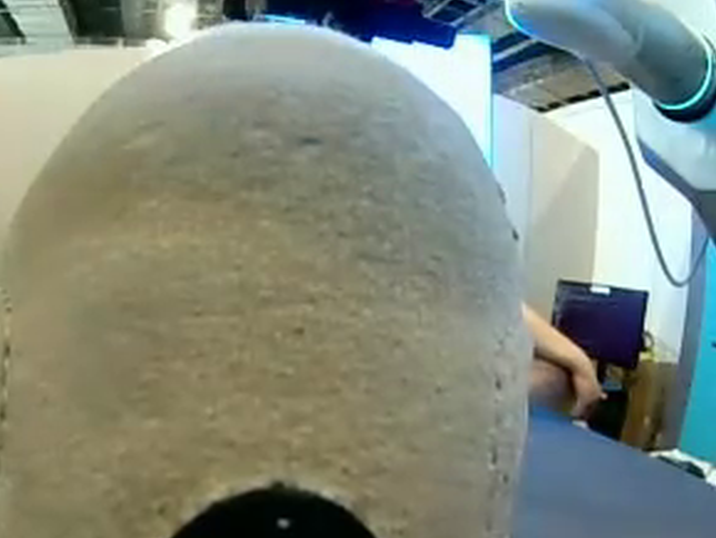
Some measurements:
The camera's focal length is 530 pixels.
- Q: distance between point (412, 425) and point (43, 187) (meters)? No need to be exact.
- about 0.06 m
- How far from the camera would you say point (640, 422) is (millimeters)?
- about 2474 mm
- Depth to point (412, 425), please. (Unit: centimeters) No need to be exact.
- about 7 cm
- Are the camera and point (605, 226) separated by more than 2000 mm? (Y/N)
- Y
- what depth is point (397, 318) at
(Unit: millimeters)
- about 70 mm
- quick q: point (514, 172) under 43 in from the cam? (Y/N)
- N
